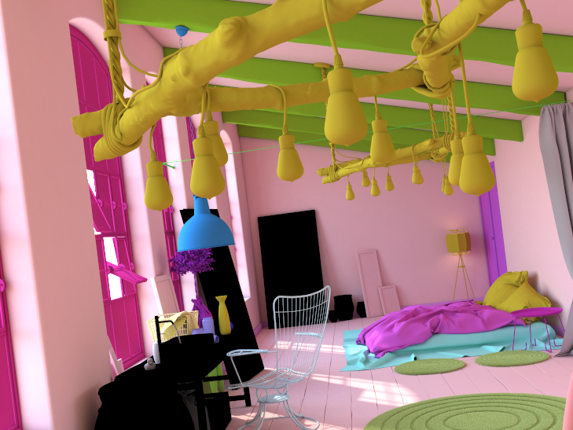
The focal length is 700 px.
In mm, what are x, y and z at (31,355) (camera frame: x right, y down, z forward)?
(-1545, 851, 4148)

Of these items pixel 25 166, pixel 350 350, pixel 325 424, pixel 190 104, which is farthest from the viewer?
pixel 350 350

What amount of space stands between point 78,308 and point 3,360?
29.4 inches

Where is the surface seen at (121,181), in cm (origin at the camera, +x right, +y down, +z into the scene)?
(-160, -33, 672)

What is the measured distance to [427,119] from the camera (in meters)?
10.0

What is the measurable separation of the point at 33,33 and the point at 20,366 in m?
2.17

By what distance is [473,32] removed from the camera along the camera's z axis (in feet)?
19.7

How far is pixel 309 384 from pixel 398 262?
6098mm

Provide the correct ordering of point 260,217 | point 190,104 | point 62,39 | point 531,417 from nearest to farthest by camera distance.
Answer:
1. point 190,104
2. point 62,39
3. point 531,417
4. point 260,217

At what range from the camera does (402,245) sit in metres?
13.7

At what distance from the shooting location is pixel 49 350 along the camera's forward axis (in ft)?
13.8

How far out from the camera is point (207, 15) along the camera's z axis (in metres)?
6.22

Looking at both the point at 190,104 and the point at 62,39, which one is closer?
the point at 190,104

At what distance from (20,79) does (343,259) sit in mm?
9974

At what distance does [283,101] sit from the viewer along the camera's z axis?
266 centimetres

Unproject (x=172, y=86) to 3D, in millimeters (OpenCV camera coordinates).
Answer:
(-328, -368, 2015)

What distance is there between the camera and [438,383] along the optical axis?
23.8 ft

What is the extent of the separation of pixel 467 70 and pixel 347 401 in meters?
3.69

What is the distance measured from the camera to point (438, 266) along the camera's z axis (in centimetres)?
1358

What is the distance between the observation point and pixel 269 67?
8.20 meters

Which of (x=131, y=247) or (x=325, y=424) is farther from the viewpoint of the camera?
(x=131, y=247)

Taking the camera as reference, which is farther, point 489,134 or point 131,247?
point 489,134

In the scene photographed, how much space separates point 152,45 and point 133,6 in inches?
62.0
